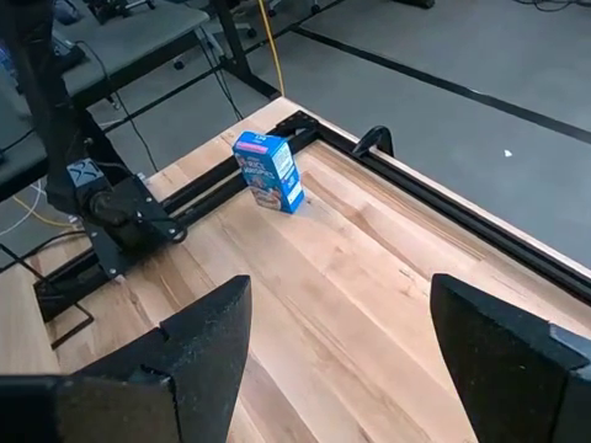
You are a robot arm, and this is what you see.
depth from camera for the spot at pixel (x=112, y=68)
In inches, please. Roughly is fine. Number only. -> 34
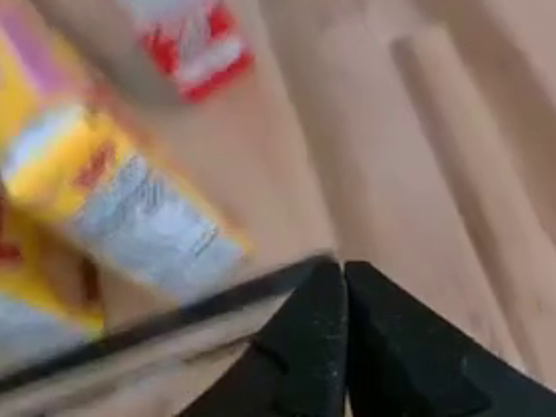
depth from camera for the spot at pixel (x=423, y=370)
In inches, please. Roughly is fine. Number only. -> 3
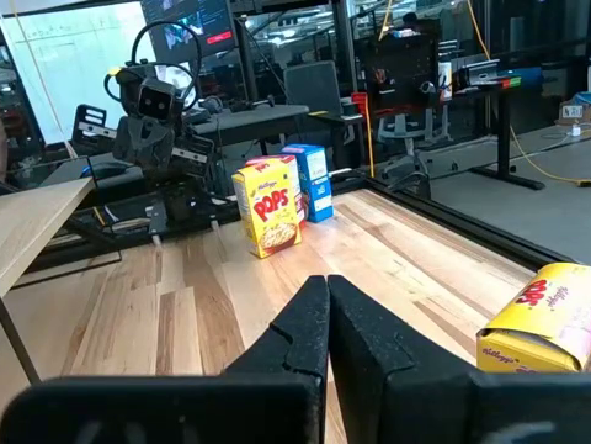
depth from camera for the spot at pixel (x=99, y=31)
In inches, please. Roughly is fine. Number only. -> 80
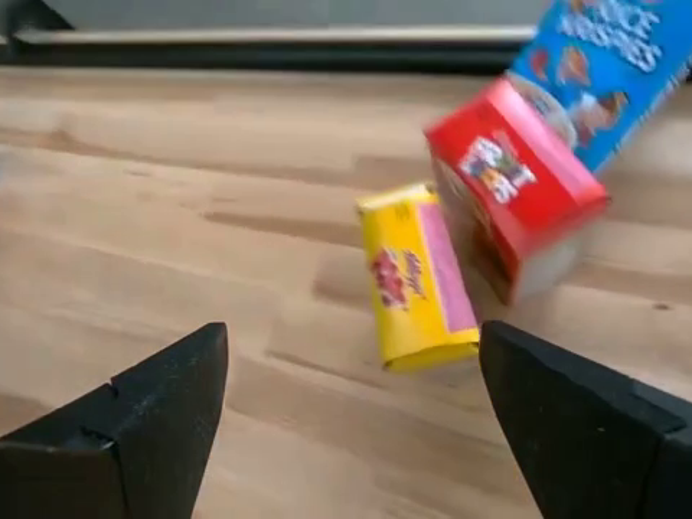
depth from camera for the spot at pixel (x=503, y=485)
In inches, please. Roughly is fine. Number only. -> 11
